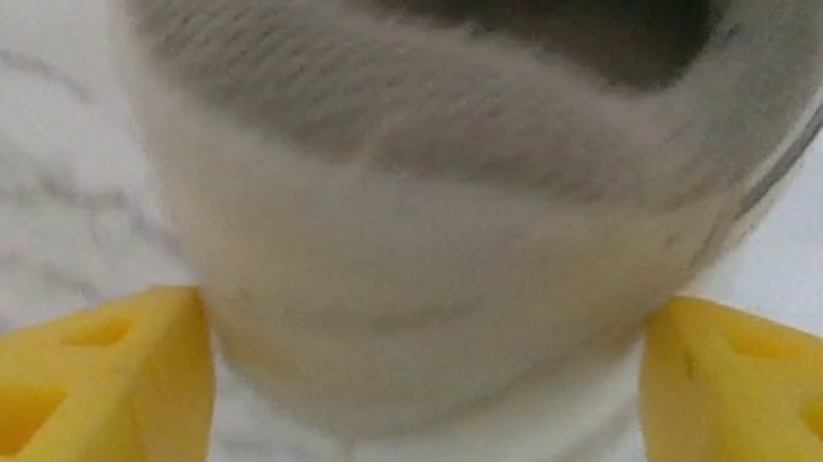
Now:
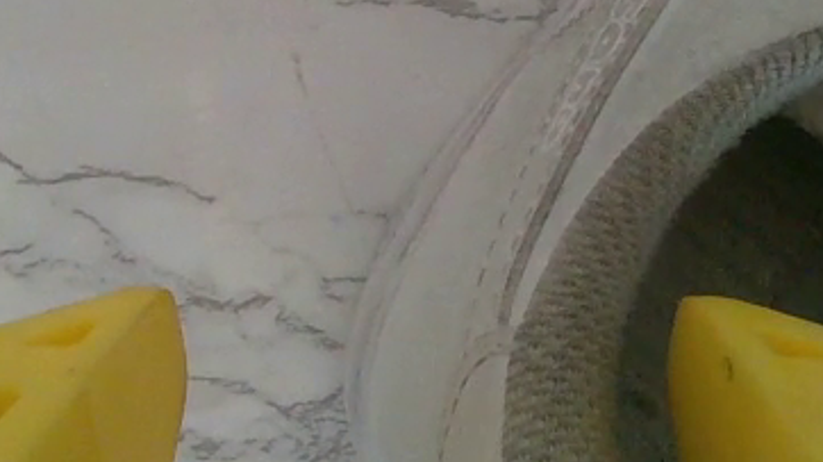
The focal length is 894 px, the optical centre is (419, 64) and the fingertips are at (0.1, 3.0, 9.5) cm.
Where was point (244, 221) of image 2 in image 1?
[116, 120]
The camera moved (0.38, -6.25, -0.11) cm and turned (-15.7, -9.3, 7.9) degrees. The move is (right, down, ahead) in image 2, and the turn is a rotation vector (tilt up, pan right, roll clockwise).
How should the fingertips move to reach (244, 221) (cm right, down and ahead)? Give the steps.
In image 1: (116, 120)
Lens distortion: small
Corrected for the turn = (116, 120) rotated by (15.7, 9.3, -7.9) degrees = (261, -94)
Disparity in y = -94 - 221 = -315 px
Pixels from centre = -94 - 64 = -158 px
Depth = (focal length · move down - pixels from centre · move ahead) / disparity = (894 · (-6.25) - (-158) · (-0.11)) / (-315) = (-5587.5 - 17.38) / (-315) = -5604.88 / (-315) = 17.8 cm
Right of the camera = (x - centre x) · depth / focal length = (244 - 419) · 17.8 / 894 = -3.5 cm
Down from the camera = (y - centre y) · depth / focal length = (221 - 64) · 17.8 / 894 = 3.1 cm
Offset = (right, down, depth) - fingertips = (-3.5, 3.1, 17.8) - (0.1, 3.0, 9.5) = (-3.6, 0.1, 8.3) cm
If I closed now, would that point be between the fingertips? no
